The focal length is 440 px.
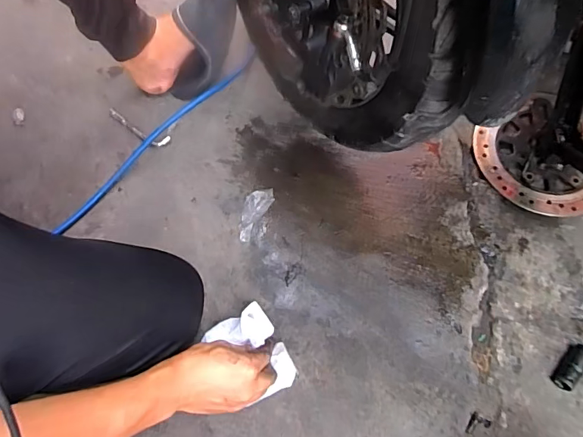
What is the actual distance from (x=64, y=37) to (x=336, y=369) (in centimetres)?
73.7

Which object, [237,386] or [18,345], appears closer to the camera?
[18,345]

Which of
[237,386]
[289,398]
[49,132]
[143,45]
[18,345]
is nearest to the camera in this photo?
[18,345]

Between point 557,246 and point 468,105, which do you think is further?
point 557,246

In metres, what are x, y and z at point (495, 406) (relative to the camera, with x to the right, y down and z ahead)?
(0.254, 0.237, 0.583)

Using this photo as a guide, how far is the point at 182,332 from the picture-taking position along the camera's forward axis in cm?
51.3

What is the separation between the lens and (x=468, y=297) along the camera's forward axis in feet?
2.05

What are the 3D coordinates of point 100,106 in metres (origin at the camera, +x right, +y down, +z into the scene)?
(-0.328, -0.192, 0.724)

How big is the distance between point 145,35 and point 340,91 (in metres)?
0.32

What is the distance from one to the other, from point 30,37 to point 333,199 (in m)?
0.63

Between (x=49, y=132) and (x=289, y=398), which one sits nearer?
(x=289, y=398)

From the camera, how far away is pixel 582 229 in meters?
0.67

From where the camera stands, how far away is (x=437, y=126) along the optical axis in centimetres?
45.5

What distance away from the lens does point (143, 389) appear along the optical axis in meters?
0.43

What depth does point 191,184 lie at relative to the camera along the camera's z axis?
2.207ft

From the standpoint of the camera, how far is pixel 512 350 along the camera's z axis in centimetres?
60.9

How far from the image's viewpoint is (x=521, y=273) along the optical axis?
64.8 centimetres

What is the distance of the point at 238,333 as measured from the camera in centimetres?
56.2

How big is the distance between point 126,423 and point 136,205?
0.34m

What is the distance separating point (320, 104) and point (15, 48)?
1.945 ft

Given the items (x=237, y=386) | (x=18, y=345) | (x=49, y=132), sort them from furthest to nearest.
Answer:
(x=49, y=132)
(x=237, y=386)
(x=18, y=345)

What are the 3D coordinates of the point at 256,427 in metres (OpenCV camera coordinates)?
(-0.046, 0.262, 0.555)

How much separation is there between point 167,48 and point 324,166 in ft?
0.98
